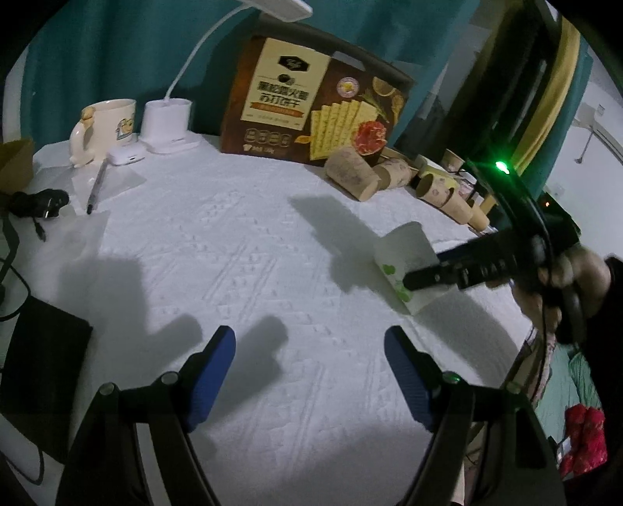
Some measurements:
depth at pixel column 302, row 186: 36.3 cm
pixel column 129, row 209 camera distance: 20.0 cm
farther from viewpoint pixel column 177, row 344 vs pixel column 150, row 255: Pixel column 150, row 255
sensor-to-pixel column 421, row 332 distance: 23.3 cm
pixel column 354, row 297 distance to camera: 23.4 cm
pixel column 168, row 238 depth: 19.8 cm
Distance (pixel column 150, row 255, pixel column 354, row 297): 19.8 cm
